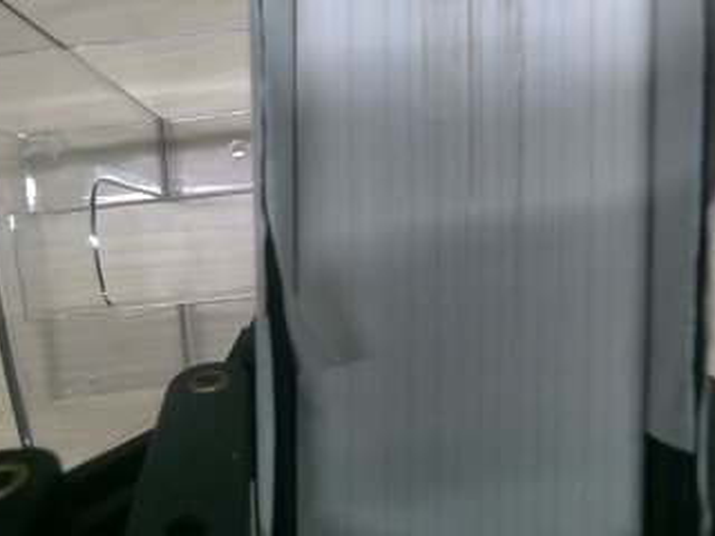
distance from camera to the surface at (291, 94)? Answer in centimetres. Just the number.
6.5
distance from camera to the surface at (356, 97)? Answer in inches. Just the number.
2.5
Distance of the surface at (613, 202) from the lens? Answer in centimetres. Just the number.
6.4
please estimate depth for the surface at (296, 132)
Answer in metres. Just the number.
0.065
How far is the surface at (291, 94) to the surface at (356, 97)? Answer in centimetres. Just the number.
0.9
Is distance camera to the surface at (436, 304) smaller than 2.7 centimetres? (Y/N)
N.
